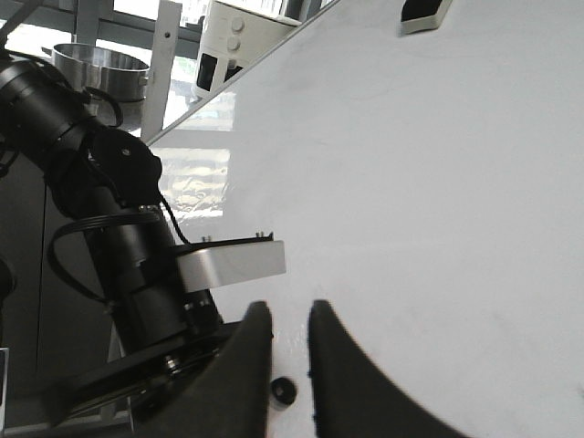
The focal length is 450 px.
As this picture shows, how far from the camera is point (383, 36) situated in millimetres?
700

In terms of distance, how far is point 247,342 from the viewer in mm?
91

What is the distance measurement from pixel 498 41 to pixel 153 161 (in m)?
0.440

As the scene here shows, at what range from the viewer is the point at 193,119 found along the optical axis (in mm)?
855

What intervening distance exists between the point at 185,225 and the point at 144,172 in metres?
0.308

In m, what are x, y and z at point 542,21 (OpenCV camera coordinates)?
(0.287, -0.218, 0.523)

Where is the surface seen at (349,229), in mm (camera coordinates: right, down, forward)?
(56, 21, 466)

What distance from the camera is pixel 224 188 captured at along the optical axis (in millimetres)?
636

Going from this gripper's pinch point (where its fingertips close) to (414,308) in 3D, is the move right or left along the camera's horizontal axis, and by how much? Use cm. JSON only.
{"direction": "right", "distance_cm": 9.9}

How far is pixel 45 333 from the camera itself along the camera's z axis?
3.926 ft

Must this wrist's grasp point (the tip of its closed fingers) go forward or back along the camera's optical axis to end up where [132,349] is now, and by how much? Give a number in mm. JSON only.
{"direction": "forward", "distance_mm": 161}

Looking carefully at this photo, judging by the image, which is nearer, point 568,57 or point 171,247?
point 171,247

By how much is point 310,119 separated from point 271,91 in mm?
156

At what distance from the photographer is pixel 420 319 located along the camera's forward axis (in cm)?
36.5

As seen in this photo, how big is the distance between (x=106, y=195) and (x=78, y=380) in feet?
0.404

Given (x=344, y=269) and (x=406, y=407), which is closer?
(x=406, y=407)

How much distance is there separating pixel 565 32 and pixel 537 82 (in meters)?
0.081

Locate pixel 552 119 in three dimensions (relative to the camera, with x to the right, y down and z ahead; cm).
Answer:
(24.2, -8.5, 42.6)

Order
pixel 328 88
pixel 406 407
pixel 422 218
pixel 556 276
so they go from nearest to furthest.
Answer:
1. pixel 406 407
2. pixel 556 276
3. pixel 422 218
4. pixel 328 88

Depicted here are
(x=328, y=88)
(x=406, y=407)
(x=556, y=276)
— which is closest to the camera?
(x=406, y=407)

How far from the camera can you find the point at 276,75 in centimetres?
80.0

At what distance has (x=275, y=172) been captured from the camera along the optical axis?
23.58 inches

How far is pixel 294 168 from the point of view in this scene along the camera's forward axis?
0.584m

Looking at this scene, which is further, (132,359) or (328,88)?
(328,88)

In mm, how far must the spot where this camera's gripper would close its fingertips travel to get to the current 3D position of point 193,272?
150

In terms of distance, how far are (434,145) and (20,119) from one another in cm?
38.2

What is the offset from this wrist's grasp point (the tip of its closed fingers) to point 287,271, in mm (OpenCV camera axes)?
(-9, 34, 354)
